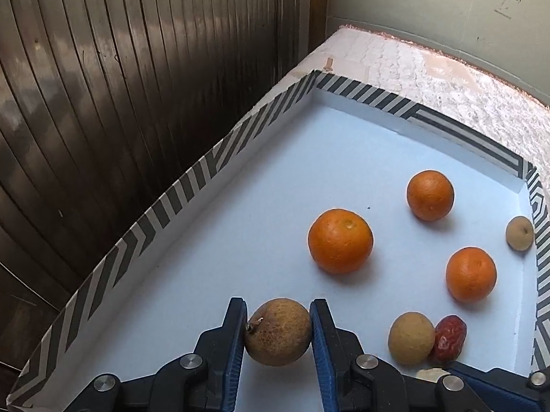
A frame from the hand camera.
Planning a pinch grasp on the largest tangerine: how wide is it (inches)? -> 1.3 inches
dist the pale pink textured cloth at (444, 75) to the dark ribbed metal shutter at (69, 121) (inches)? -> 19.7 inches
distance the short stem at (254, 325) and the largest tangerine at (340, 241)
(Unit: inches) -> 2.3 inches
